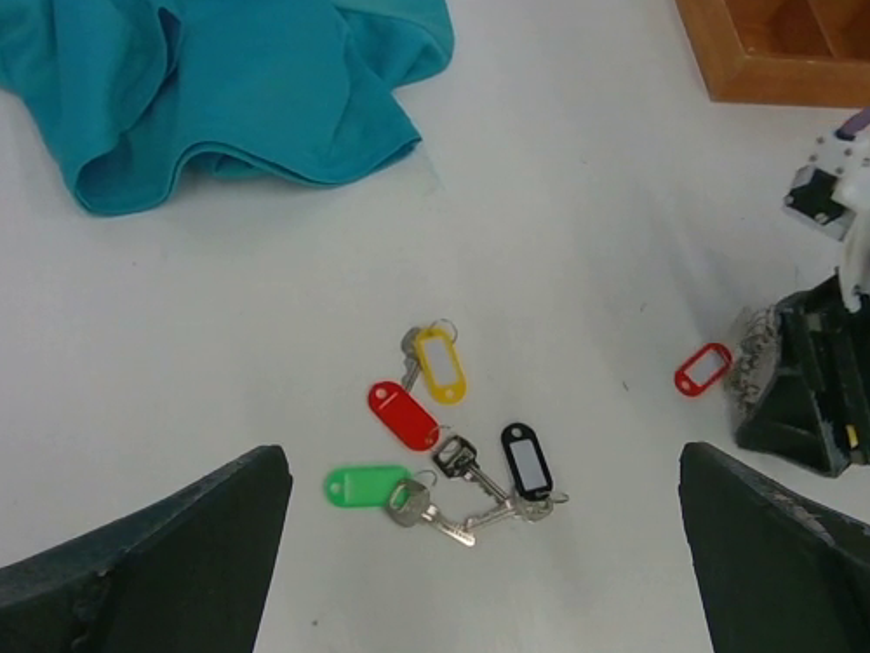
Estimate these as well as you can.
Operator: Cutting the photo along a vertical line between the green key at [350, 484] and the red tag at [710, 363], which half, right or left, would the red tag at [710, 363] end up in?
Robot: right
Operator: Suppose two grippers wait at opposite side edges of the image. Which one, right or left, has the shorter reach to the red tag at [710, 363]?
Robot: right
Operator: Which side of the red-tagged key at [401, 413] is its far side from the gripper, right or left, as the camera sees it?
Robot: left
